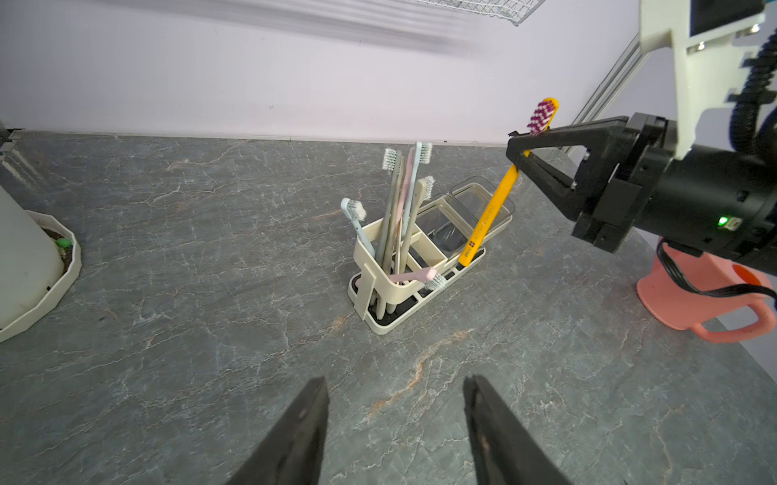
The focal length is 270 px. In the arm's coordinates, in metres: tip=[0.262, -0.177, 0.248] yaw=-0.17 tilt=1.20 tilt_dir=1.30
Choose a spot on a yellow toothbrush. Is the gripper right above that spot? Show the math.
Yellow toothbrush: at (543, 115)
Going straight down, the gripper lands at: (336, 457)
Offset right in the picture ≈ 0.109 m
Offset up in the picture ≈ 0.175 m
Picture right, in the arm's axes = (cos(yaw), sin(yaw)) = (cos(-0.17), sin(-0.17)) = (0.986, -0.169)
Picture up, in the arm's axes = (-sin(yaw), cos(yaw)) = (0.169, 0.986)
Move = offset right * picture right + offset up * picture up = 0.109 * (0.986, -0.169) + 0.175 * (0.169, 0.986) = (0.137, 0.154) m
Goal = tip + move = (0.262, -0.177) + (0.137, 0.154) = (0.399, -0.023) m
Distance to move = sqrt(0.137^2 + 0.154^2) = 0.206 m
Lined up (within 0.02 m)? 0.206 >= 0.02, so no
